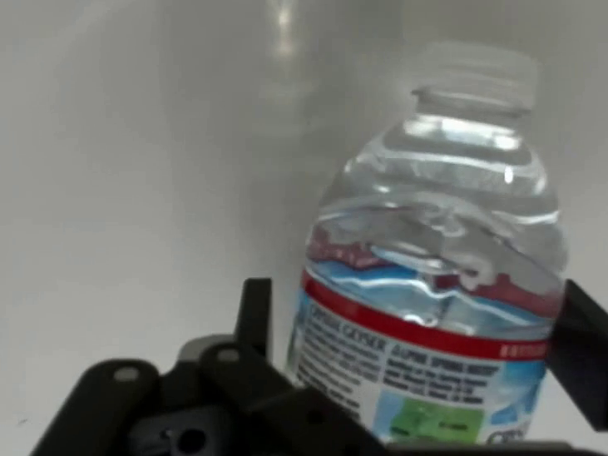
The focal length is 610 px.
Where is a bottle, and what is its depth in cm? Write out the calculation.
Position in the image: (430, 294)
Endpoints: (315, 222), (563, 266)
Size in the image = √((563 − 315)² + (266 − 222)²) = 252 px
True size ≈ 5.7 cm
Distance from the camera = focal length × true size / size in the image = 610 × 5.7 / 252 = 13.8 cm
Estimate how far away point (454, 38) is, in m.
0.172
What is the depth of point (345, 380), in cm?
13.8
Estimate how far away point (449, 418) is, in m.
0.130
